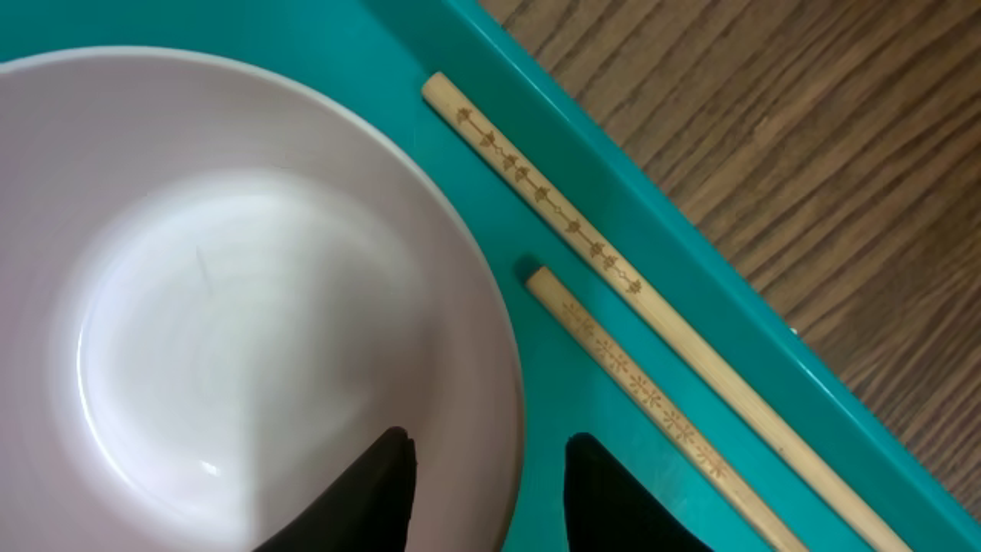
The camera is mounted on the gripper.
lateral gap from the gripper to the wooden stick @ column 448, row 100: Left: 0.4 in
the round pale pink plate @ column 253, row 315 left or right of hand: Left
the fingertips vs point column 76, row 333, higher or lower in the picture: Lower
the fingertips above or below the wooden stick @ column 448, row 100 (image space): Below
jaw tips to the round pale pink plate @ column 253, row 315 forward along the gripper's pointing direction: 1.3 in
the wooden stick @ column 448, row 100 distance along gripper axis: 2.2 in
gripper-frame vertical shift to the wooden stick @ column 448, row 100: Up: 2.3 in
